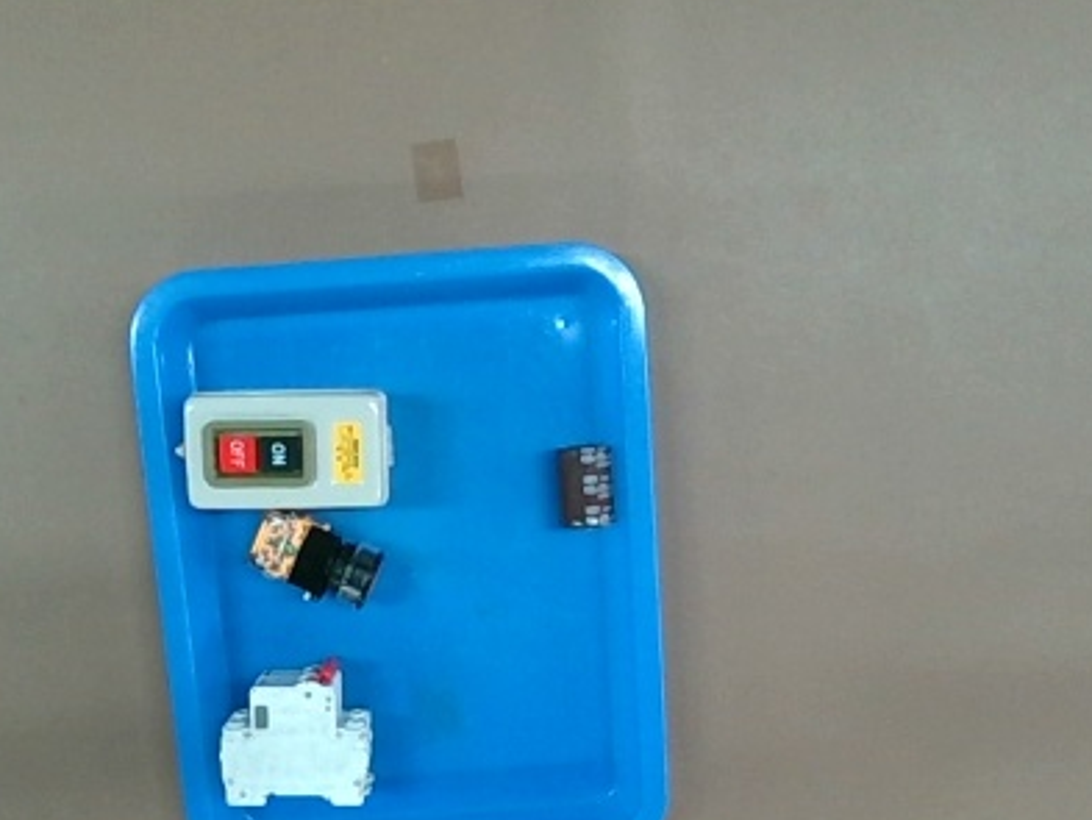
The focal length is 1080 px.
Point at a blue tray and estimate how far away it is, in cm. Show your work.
Position in the image: (618, 710)
Endpoints: (156, 583), (660, 546)
Apparent size = √((660 - 156)² + (583 - 546)²) = 505 px
Real size ≈ 26.9 cm
Distance = focal length × real size / apparent size = 1080 × 26.9 / 505 = 57.5 cm
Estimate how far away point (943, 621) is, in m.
0.610
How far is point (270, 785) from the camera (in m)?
0.581
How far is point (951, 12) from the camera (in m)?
0.556
